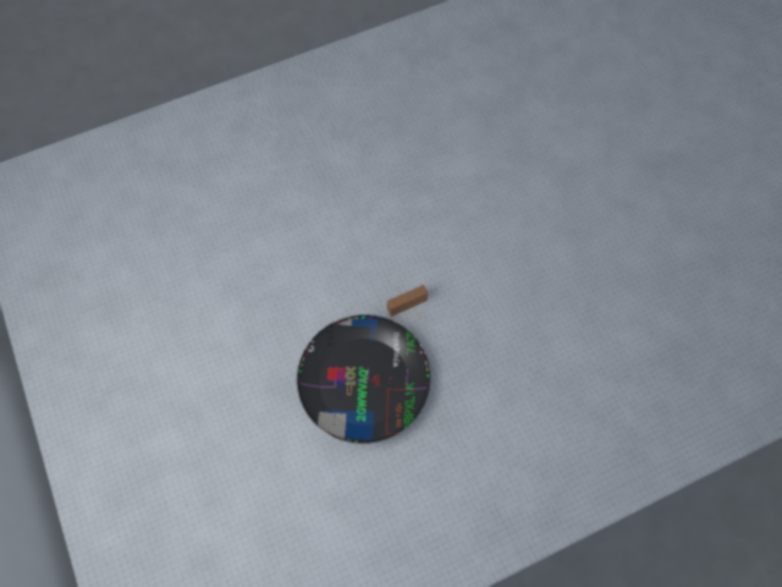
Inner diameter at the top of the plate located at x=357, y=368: 206 mm
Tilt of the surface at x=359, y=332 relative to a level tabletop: 25 deg
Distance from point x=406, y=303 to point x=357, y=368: 130 mm
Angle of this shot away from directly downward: 23 deg
